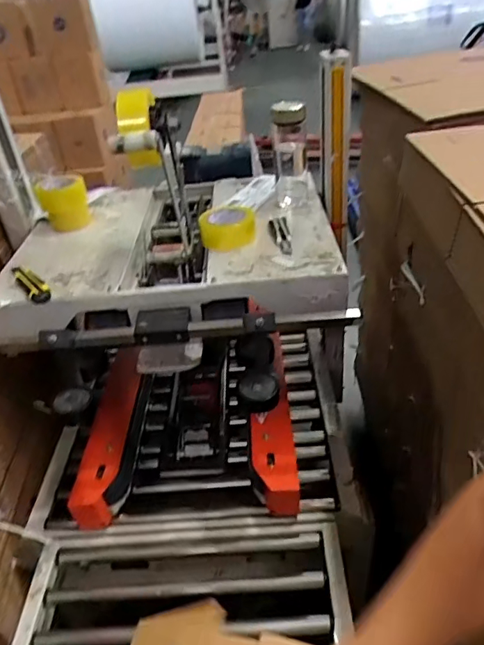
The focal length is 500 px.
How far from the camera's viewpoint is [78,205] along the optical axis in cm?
110.3

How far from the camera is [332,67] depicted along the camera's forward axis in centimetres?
92.7

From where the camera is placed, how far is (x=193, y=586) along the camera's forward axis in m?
0.92

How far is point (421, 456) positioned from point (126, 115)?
939 mm

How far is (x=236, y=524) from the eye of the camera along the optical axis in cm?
100.8

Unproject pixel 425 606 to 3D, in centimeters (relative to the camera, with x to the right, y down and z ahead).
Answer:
(14.5, 22.4, 39.2)

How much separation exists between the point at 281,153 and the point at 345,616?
894mm

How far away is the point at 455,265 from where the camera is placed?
0.63 meters

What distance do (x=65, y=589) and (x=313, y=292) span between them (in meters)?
0.73

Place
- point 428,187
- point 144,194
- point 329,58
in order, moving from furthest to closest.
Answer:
point 144,194
point 329,58
point 428,187

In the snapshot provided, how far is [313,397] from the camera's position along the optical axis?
1290 mm

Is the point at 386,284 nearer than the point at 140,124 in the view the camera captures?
No

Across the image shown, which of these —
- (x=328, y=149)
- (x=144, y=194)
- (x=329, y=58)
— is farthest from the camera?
(x=144, y=194)

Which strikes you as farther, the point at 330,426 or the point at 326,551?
the point at 330,426

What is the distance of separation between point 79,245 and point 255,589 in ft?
2.54

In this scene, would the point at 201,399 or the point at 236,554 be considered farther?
the point at 201,399

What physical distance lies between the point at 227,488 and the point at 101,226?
24.73 inches

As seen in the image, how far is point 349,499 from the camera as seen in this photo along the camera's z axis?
1.03 metres

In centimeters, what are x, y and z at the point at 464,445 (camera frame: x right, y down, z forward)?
(40.4, 22.4, 90.1)

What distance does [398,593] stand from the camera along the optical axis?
0.41 m

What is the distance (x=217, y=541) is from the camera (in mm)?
989

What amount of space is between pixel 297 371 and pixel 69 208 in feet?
2.35

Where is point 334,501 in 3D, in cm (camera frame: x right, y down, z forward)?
(19.1, 37.2, 103.3)
